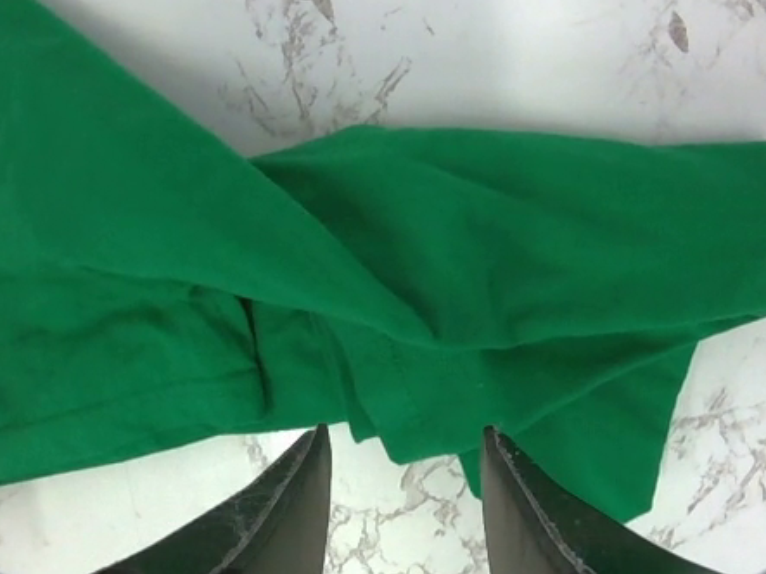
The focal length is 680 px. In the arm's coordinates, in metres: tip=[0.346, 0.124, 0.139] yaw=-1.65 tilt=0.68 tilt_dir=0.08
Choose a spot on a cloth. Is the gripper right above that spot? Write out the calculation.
Cloth: at (101, 287)
Where the gripper would land: (437, 369)
Offset right in the picture ≈ -0.135 m
Offset up in the picture ≈ 0.024 m
Picture right, in the arm's axes = (cos(yaw), sin(yaw)) = (cos(-1.65), sin(-1.65)) = (-0.079, -0.997)
Picture up, in the arm's axes = (-sin(yaw), cos(yaw)) = (0.997, -0.079)
Move = offset right × picture right + offset up × picture up = -0.135 × (-0.079, -0.997) + 0.024 × (0.997, -0.079) = (0.035, 0.133) m
Goal = tip + move = (0.346, 0.124) + (0.035, 0.133) = (0.381, 0.257) m
Distance to move = √(0.035² + 0.133²) = 0.138 m
Lined up (within 0.02 m)? 0.138 ≥ 0.02, so no
